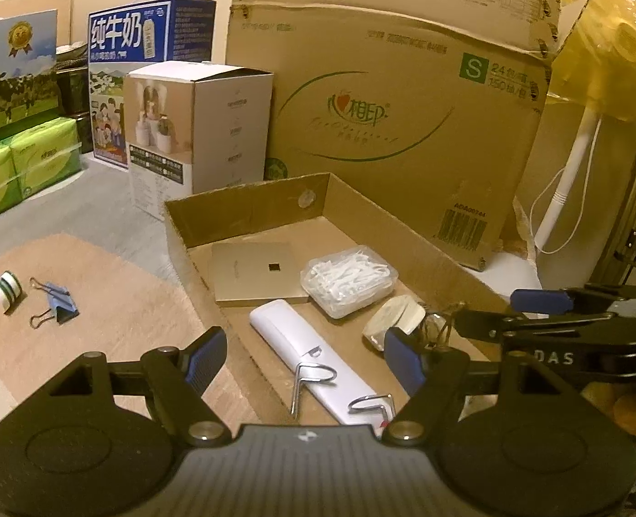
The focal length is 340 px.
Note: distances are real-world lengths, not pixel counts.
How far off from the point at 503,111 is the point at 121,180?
0.534 meters

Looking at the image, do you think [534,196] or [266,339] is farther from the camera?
[534,196]

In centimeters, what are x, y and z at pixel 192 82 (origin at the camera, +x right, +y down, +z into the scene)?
(-11.7, -16.4, 27.2)

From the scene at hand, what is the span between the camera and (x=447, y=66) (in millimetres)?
297

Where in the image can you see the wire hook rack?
(354,409)

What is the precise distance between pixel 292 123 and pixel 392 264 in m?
0.213

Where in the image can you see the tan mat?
[111,308]

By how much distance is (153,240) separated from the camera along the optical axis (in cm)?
36.2

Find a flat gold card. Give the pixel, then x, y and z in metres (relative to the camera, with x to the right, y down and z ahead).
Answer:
(254, 271), at (-0.062, 0.013, 0.330)

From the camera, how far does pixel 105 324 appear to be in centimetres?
25.6

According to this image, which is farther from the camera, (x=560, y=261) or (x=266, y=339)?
(x=560, y=261)

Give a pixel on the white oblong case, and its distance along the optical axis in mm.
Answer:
(302, 340), 264 mm

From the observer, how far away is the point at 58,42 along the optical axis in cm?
104.1

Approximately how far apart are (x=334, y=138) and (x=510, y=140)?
0.208m

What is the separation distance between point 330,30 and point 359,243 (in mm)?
256

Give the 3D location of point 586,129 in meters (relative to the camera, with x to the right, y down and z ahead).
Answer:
(0.646, -0.300, 0.580)

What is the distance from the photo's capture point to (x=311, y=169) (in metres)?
0.427

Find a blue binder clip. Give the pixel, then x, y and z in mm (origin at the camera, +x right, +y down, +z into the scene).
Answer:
[58, 308], at (-243, 49, 250)

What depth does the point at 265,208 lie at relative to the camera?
386 mm

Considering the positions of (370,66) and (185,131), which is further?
(370,66)

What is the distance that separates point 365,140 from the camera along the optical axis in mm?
379

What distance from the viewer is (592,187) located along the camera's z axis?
626 mm
